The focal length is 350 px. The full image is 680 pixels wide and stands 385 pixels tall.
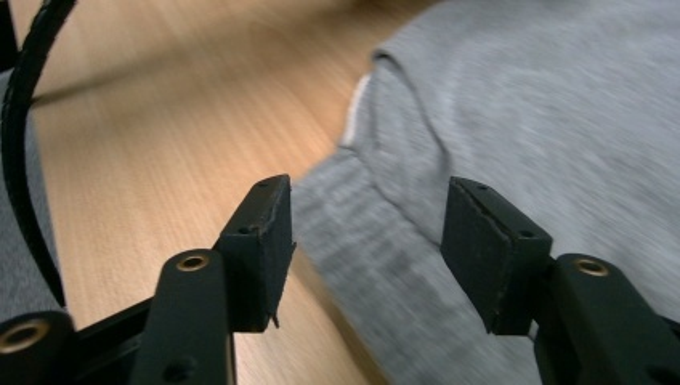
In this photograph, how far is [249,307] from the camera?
0.238 ft

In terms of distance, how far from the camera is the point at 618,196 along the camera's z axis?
144 mm

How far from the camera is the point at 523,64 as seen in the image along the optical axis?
191 millimetres

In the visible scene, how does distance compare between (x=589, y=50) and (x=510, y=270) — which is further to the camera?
(x=589, y=50)

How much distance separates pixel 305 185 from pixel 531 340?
10.5cm

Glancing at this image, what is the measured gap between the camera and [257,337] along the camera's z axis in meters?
0.124

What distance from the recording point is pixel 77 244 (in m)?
0.149

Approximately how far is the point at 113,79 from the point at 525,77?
23.6cm

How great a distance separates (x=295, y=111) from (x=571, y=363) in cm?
15.6

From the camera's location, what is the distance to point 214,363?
46 mm

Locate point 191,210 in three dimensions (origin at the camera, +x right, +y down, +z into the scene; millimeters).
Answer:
(-66, 8, 155)

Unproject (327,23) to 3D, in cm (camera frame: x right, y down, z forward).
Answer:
(-0.7, -10.9, 22.4)

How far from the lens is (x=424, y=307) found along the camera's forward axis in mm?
126

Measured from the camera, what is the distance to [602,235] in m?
0.136

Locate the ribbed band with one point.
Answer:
[377,271]

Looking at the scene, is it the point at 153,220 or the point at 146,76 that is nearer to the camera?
the point at 153,220

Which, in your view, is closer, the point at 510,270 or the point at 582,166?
the point at 510,270

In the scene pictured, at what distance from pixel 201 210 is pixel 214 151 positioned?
1.32 inches
